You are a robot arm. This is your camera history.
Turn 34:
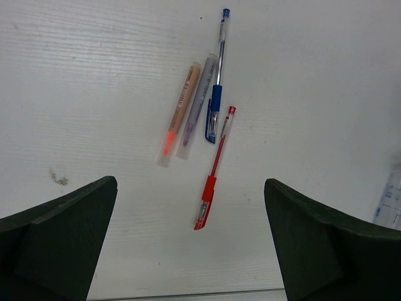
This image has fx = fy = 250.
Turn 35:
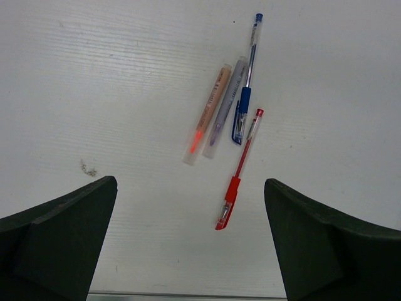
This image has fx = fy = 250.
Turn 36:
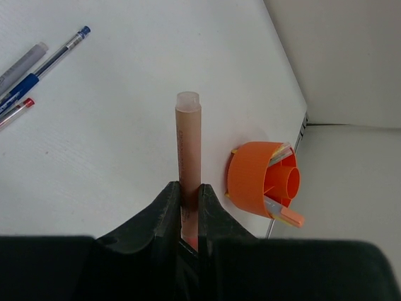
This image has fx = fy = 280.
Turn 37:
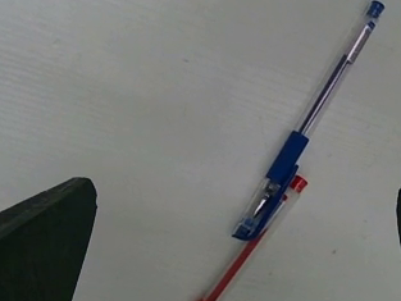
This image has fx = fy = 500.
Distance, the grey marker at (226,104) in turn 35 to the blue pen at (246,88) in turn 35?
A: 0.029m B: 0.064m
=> A
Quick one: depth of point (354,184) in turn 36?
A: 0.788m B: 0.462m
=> A
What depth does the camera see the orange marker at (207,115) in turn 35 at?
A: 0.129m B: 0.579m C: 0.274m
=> C
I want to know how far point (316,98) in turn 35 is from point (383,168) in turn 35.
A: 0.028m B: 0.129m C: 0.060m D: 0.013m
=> B
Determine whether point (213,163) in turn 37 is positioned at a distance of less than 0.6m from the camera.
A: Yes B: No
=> A
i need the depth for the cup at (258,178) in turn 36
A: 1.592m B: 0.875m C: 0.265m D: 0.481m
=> D
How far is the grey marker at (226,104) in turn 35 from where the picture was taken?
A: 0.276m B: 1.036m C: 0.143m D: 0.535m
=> A
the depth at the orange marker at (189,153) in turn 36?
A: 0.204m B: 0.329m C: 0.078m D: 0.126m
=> D
